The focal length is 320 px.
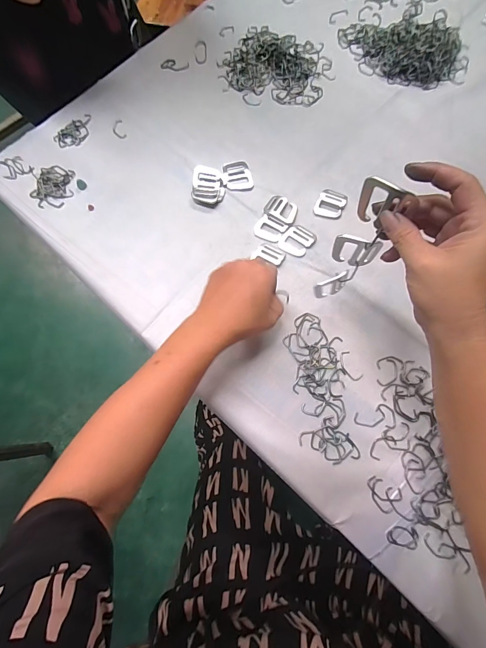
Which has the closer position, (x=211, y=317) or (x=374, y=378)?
(x=211, y=317)

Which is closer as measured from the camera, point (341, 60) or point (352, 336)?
point (352, 336)

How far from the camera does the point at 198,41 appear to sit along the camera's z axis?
575 mm

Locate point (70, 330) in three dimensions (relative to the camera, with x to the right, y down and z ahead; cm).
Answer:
(-69.6, 2.8, 128.3)

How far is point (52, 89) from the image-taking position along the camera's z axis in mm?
636

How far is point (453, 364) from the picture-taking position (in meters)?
0.240

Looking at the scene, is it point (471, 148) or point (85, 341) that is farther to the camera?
point (85, 341)

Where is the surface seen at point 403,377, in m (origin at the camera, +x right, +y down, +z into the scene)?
(0.196, 0.065, 0.390)

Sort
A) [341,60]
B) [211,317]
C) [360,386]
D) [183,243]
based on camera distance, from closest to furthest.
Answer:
[211,317] < [360,386] < [183,243] < [341,60]

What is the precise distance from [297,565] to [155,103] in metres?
0.758

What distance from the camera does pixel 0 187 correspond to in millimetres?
496

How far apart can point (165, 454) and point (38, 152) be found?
98.8cm

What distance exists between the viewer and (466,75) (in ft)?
1.760

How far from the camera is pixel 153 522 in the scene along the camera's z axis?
1.084 metres

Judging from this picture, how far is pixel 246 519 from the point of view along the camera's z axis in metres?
0.479

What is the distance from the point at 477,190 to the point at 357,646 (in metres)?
0.489

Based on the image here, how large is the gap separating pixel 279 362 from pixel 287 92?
458mm

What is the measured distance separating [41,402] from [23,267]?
66.2cm

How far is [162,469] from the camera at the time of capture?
1144 mm

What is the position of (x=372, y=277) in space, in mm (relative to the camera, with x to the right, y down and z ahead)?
(169, -62, 418)

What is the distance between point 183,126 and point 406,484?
59.1 centimetres

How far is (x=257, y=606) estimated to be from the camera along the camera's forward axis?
0.397 metres

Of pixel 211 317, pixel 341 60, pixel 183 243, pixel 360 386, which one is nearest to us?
pixel 211 317
